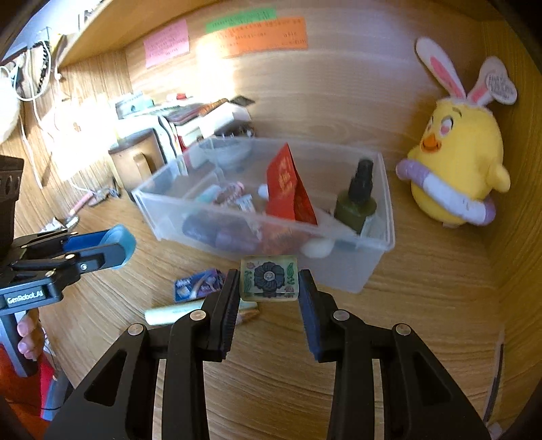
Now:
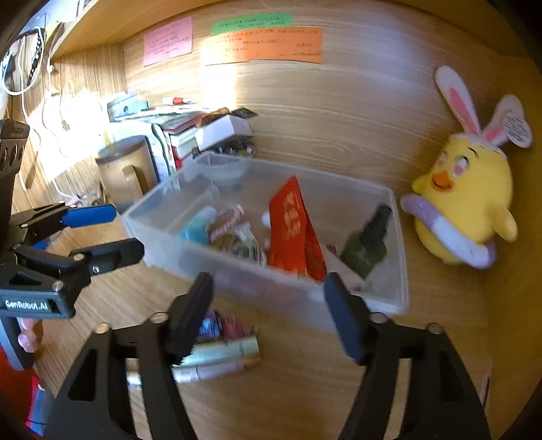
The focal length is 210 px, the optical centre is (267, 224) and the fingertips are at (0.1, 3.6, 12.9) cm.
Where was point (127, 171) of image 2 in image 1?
[137, 158]
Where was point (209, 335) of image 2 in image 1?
[210, 291]
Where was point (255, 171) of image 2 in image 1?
[256, 153]
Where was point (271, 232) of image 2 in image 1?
[268, 198]
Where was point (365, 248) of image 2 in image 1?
[355, 204]
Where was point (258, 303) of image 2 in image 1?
[255, 258]
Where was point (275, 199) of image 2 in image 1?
[271, 167]
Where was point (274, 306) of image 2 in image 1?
[270, 258]
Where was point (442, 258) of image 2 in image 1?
[441, 220]
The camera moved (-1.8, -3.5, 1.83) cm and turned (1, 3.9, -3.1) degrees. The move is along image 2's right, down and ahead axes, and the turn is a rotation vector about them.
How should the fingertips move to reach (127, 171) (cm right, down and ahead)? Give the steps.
Match in image 1: (137, 158)
Lens distortion: too large to triangulate
Depth by eye ≈ 22.8 cm
Right of the camera ≈ -18.7 cm
Down from the camera ≈ -7.1 cm
From the fingertips = (right, down, depth) - fingertips = (-18.7, -7.1, 22.8) - (0.1, 3.6, 12.9) = (-18.8, -10.7, 9.9) cm
Would closing now pinch that exact spot? no
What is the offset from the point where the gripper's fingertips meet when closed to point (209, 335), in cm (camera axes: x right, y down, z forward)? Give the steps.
Match in image 1: (210, 291)
Lens distortion: too large to triangulate
Depth by eye ≈ 15.8 cm
Right of the camera ≈ -5.0 cm
Down from the camera ≈ 9.6 cm
From the fingertips = (right, down, depth) - fingertips = (-5.0, 9.6, 15.8) - (0.1, 3.6, 12.9) = (-5.1, 6.0, 2.9) cm
Would closing now pinch that exact spot? no
